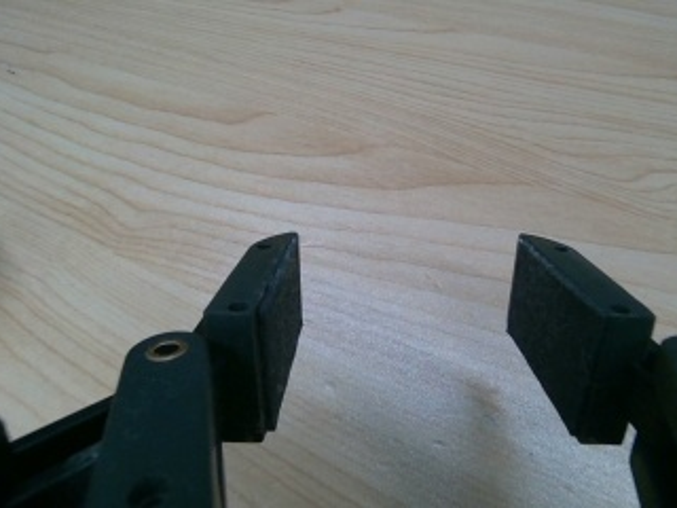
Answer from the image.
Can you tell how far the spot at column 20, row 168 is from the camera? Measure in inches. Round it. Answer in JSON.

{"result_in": 7}

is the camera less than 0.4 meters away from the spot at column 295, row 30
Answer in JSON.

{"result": true}

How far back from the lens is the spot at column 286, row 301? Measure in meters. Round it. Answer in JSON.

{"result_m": 0.09}

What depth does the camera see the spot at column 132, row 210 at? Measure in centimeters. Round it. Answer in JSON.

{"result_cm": 17}

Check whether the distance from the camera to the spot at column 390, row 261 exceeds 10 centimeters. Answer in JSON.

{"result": true}

